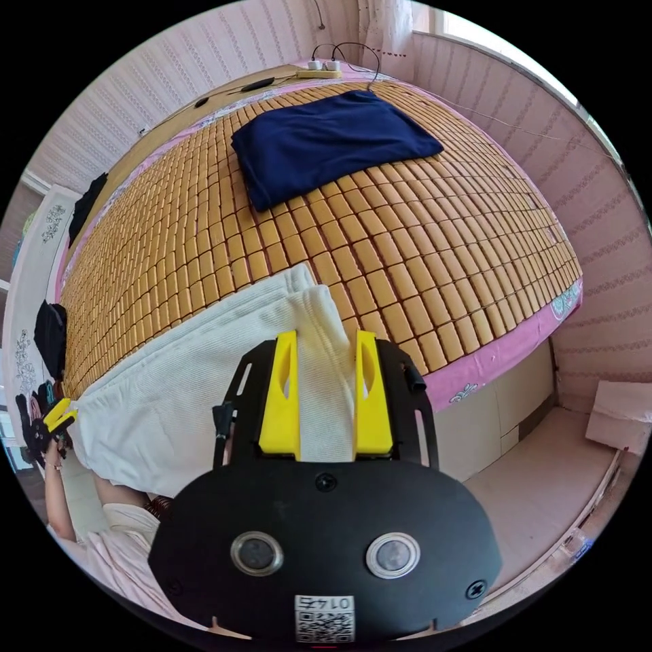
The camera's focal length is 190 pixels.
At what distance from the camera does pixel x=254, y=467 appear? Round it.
Approximately 5 centimeters
